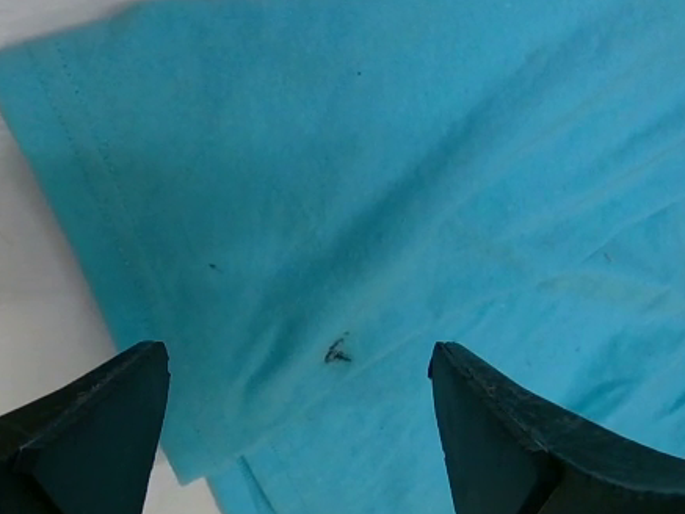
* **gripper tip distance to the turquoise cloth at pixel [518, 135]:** 112 mm
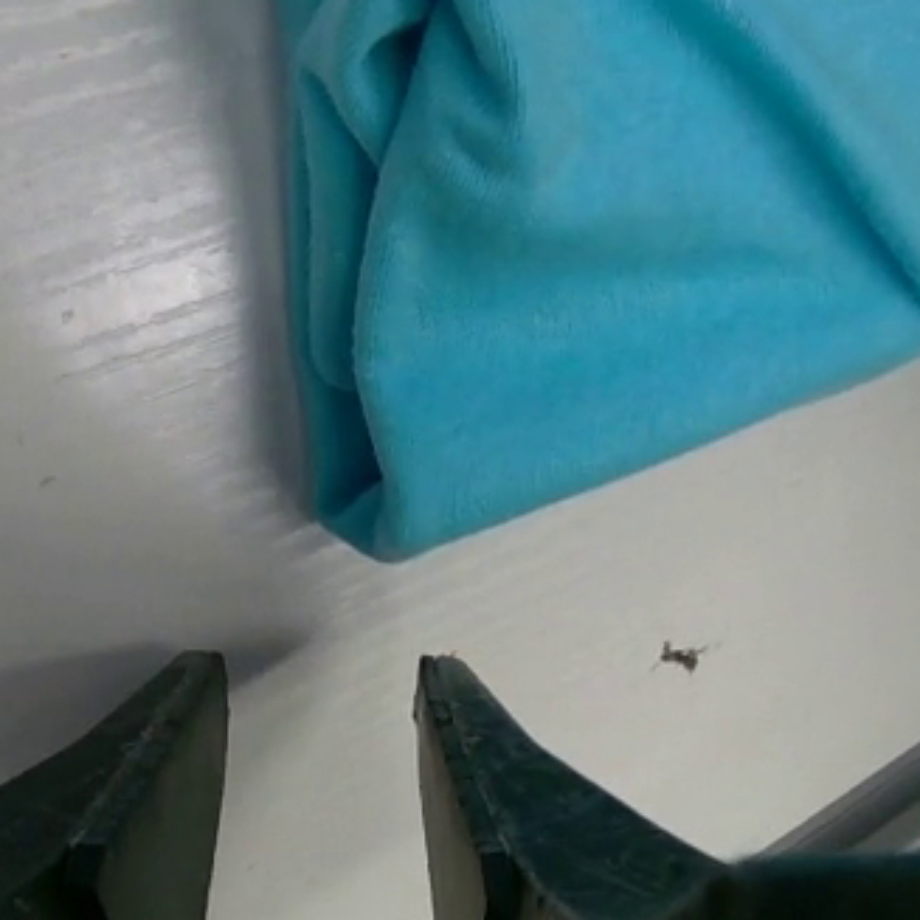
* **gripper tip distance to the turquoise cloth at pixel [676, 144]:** 80 mm
